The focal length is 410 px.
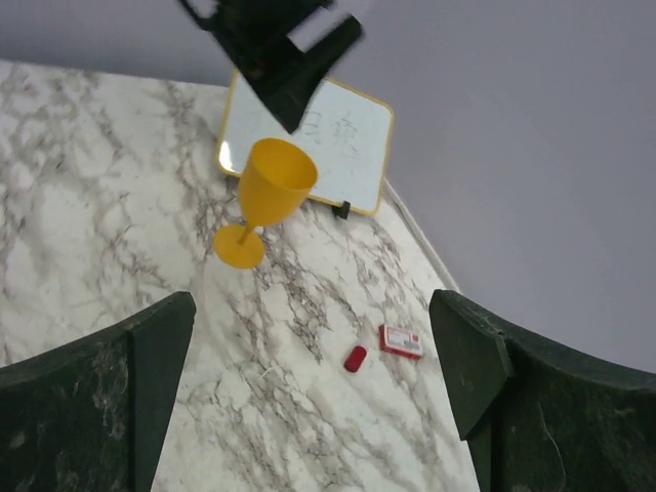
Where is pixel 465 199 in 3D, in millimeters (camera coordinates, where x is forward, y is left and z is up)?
(738, -249, 89)

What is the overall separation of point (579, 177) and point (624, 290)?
0.571 ft

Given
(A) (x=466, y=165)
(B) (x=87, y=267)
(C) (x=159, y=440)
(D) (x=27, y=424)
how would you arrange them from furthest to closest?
(A) (x=466, y=165)
(B) (x=87, y=267)
(C) (x=159, y=440)
(D) (x=27, y=424)

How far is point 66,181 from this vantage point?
19.55 inches

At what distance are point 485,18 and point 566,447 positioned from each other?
0.753 metres

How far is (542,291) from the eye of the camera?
658 mm

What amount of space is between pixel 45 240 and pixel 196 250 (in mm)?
166

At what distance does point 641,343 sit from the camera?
0.565 m

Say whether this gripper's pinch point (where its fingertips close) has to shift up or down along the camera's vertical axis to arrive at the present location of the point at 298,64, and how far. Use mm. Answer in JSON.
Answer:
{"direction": "up", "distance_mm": 164}

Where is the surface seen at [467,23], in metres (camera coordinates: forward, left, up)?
(0.683, -0.236, 0.384)

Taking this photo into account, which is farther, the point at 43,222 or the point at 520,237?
the point at 520,237

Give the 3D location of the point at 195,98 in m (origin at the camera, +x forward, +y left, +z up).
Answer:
(0.704, 0.236, 0.261)

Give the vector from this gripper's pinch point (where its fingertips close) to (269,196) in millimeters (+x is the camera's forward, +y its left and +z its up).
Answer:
(294, 60, 75)

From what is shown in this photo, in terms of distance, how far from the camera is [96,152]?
0.543 meters

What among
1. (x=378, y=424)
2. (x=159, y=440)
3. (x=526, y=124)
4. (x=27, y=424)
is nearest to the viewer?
(x=27, y=424)

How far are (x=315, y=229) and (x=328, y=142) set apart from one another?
0.149m

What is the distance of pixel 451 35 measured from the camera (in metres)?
0.709

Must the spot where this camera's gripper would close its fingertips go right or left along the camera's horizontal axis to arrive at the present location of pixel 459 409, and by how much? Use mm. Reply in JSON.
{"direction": "right", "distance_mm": 46}

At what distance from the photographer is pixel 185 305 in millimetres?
139

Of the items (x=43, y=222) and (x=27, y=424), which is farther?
(x=43, y=222)

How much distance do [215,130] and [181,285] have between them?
1.014 feet

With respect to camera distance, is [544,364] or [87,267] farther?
[87,267]

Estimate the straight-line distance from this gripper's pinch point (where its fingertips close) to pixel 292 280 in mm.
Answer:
436

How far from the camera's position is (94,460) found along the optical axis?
0.085m

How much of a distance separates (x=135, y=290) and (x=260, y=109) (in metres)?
0.332

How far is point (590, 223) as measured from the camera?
1.934 feet

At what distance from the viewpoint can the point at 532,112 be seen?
62.7 cm
